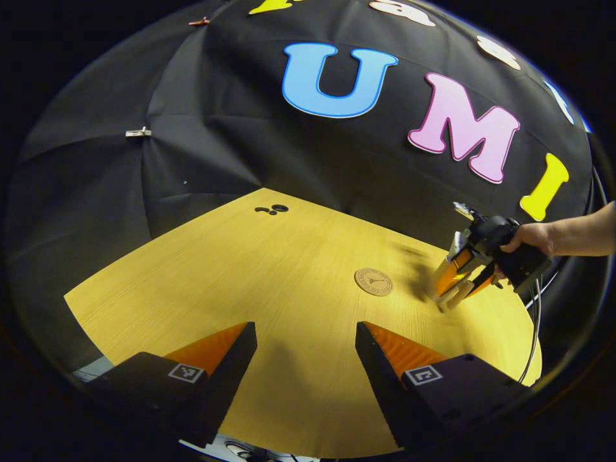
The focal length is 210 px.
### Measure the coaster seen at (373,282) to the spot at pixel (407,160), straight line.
Around 0.409 metres.

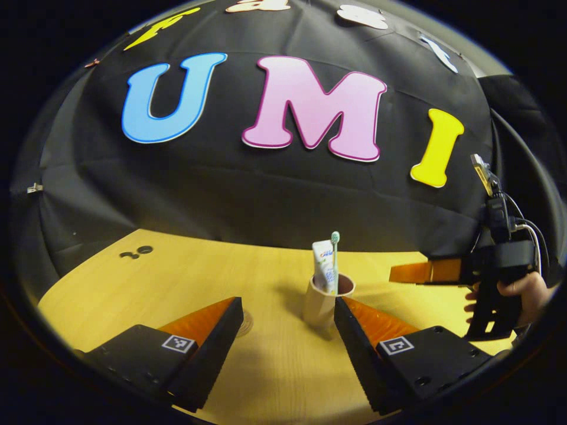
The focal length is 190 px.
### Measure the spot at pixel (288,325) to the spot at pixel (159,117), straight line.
Around 0.609 metres.

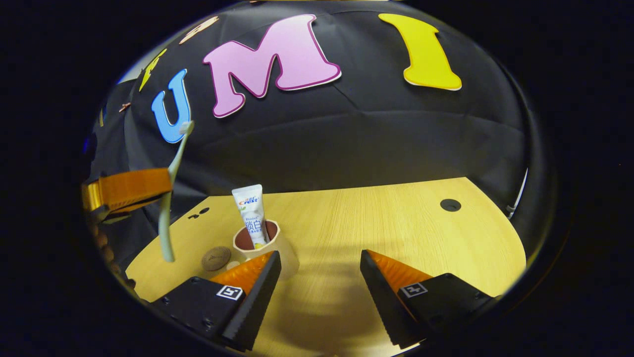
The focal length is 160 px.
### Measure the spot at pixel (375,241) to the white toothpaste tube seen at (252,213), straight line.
Around 0.202 metres.

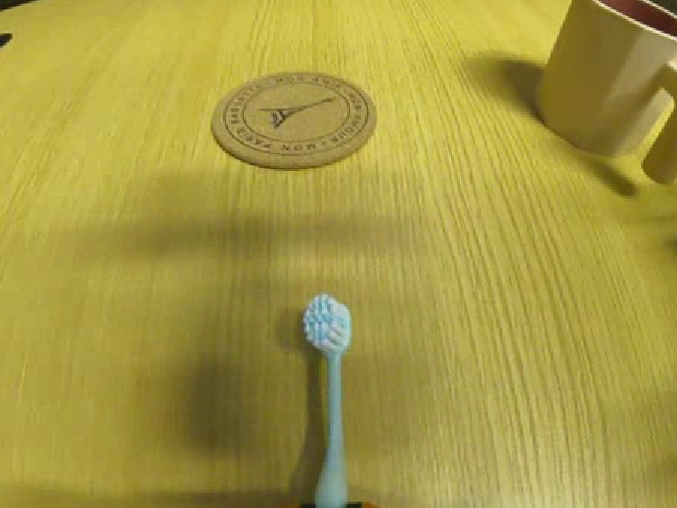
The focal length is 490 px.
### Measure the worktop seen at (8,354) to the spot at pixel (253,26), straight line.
Around 0.300 metres.

